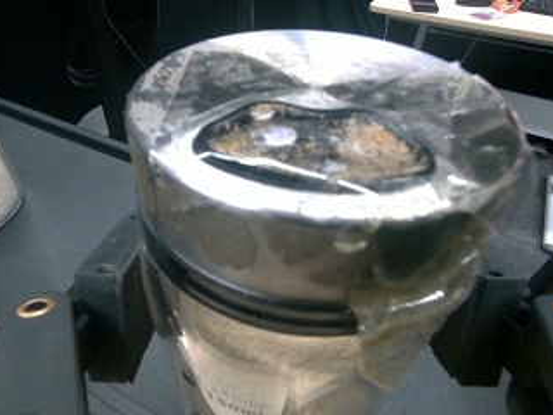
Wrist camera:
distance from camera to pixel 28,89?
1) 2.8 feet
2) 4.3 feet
2
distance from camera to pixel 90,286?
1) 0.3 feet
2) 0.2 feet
2
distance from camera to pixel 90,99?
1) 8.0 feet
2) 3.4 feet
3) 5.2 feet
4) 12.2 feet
3
